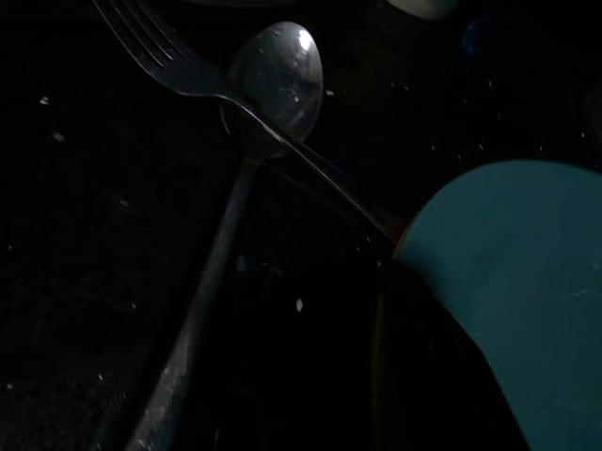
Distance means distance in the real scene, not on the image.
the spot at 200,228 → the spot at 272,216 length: 3.0 cm
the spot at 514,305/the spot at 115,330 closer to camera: The spot at 115,330
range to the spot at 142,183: 13.8 cm
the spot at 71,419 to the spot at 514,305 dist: 15.2 cm
